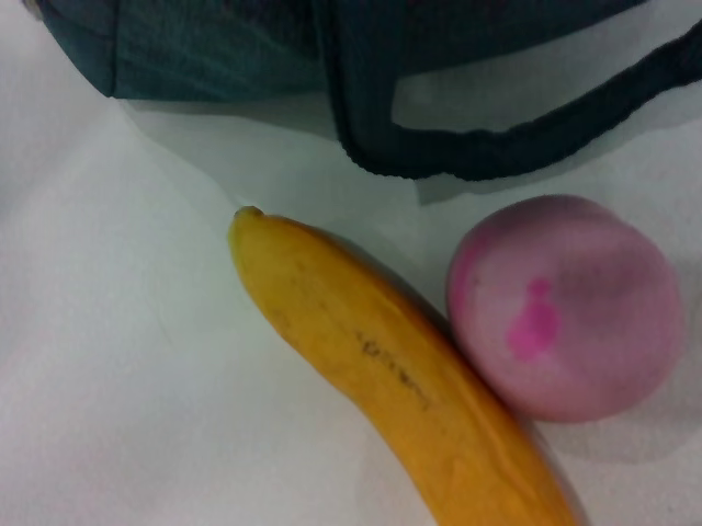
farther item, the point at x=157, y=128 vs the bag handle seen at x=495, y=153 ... The point at x=157, y=128
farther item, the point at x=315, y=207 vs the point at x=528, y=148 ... The point at x=315, y=207
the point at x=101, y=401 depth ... 225 mm
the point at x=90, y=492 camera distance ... 217 mm
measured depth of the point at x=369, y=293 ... 191 mm
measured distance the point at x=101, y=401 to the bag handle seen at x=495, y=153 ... 152 mm
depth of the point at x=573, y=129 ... 202 mm
